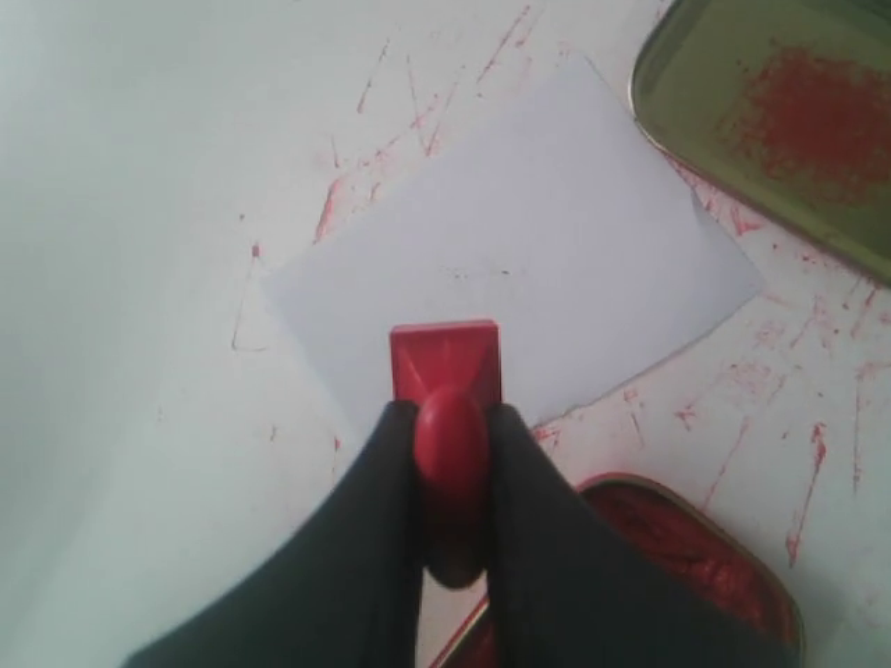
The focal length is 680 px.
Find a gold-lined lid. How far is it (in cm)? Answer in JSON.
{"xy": [778, 125], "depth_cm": 23.9}
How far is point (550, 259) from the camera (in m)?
0.246
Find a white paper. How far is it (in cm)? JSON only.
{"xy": [558, 235], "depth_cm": 24.7}
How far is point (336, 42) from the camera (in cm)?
27.2
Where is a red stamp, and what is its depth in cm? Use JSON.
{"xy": [446, 369], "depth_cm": 11.5}
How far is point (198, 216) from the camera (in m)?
0.271
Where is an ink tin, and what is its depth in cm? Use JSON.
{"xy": [696, 542], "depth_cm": 21.8}
